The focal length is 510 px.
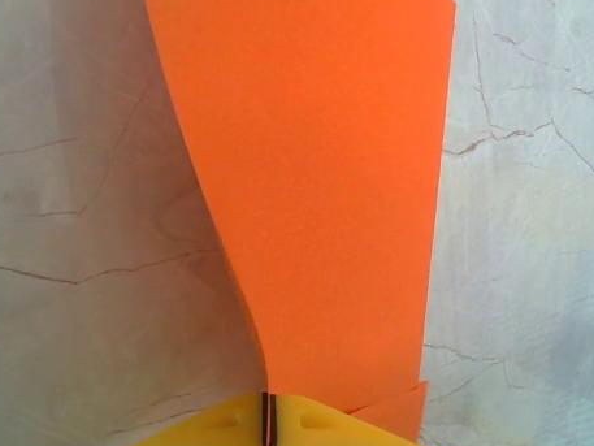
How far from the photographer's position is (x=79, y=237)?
82mm

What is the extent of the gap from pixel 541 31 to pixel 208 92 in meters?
0.12

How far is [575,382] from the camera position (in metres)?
0.25

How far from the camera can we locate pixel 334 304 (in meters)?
0.12

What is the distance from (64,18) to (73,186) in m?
0.03

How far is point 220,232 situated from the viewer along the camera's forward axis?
9.9 centimetres

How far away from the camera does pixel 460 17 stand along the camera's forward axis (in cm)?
13.2

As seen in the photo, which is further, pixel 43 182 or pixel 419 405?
pixel 419 405

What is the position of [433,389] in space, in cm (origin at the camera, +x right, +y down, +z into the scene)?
(4.4, 5.4, 16.5)

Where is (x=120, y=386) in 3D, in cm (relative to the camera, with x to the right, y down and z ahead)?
(-3.3, 3.1, 9.3)

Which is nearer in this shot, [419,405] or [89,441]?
[89,441]

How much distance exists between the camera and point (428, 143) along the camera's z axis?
131mm

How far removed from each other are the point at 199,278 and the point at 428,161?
68 mm

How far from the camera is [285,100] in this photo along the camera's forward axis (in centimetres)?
10.0

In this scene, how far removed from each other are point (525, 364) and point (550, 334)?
1.9cm

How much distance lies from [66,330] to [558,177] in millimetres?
171

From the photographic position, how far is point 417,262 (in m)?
0.14

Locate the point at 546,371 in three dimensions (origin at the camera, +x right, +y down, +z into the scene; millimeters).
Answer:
(106, 63, 221)

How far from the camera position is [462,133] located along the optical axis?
144mm

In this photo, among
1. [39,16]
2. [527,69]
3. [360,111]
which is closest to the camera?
[39,16]

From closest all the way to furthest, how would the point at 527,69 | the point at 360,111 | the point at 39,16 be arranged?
1. the point at 39,16
2. the point at 360,111
3. the point at 527,69

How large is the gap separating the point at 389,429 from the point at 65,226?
0.366 feet

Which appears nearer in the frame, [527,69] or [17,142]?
[17,142]
